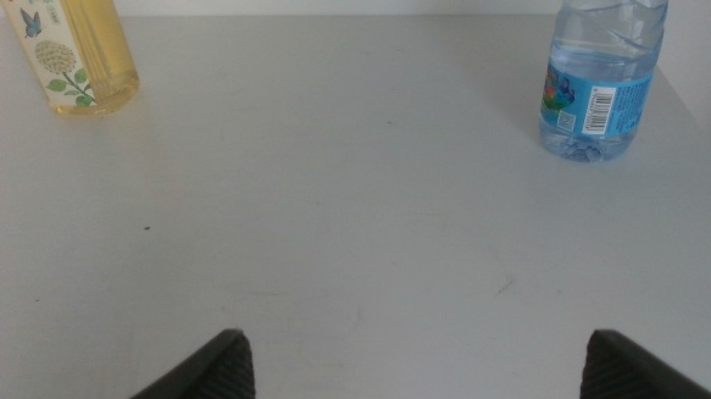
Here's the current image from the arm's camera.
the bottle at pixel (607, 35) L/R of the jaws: Right.
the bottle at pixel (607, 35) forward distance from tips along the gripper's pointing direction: 9.2 in.
